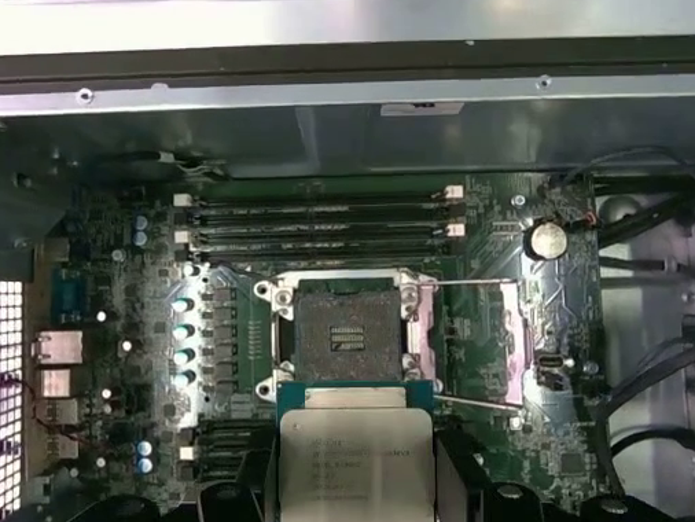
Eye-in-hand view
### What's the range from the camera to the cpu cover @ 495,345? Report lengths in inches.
12

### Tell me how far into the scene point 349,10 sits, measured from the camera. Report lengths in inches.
13

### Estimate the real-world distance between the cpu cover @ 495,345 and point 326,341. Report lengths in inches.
4

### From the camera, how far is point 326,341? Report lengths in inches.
12

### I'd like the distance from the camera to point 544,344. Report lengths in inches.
12

